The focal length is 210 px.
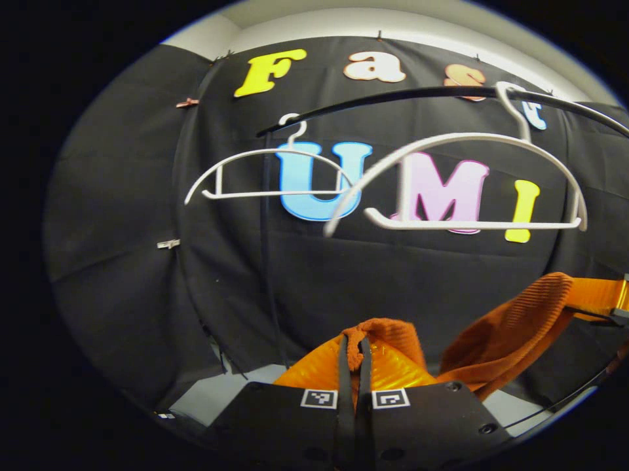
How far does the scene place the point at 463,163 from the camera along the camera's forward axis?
1.772 ft

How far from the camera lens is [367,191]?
63.9 centimetres

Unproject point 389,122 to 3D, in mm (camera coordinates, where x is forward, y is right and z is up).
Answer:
(588, 236, 448)

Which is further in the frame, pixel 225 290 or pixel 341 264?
pixel 225 290

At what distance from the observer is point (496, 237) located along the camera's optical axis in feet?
1.839

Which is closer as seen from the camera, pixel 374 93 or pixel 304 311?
pixel 374 93

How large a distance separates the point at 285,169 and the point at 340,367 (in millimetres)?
699

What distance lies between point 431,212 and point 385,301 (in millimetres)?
406

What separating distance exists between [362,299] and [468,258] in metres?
0.438

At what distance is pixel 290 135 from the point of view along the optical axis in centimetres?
66.7

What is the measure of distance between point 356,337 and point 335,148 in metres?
0.666

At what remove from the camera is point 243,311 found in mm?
929

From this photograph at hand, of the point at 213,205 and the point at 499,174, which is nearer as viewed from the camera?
the point at 499,174

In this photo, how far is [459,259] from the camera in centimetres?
61.4

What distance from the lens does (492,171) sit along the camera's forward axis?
0.524 meters

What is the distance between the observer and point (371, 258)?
2.234 ft

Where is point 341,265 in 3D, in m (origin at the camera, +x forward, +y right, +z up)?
(0.711, 0.092, -0.120)

